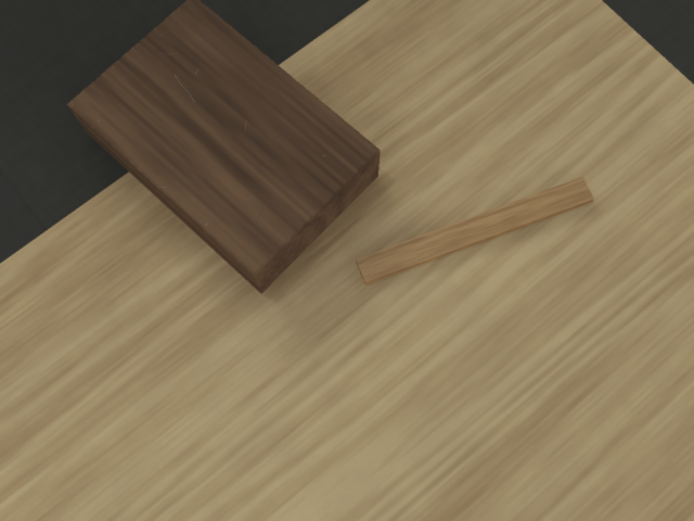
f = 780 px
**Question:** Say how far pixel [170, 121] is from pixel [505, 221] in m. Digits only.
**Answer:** 0.165

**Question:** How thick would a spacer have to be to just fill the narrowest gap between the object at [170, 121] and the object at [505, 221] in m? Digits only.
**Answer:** 0.022

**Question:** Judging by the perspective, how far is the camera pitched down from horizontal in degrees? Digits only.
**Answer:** 72

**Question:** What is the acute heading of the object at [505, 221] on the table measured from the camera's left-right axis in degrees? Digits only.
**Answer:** 21

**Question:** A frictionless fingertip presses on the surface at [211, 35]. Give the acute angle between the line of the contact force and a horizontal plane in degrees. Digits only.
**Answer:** 90

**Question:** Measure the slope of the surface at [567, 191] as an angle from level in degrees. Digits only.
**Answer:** 0

